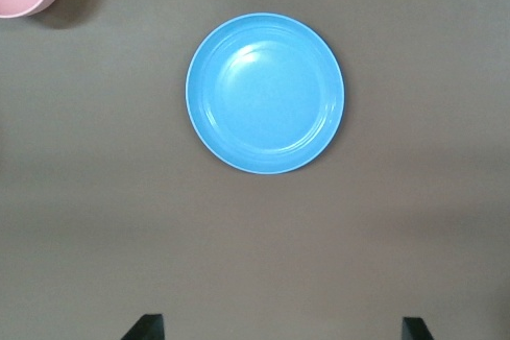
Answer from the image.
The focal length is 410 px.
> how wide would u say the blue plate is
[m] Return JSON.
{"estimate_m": 0.199}
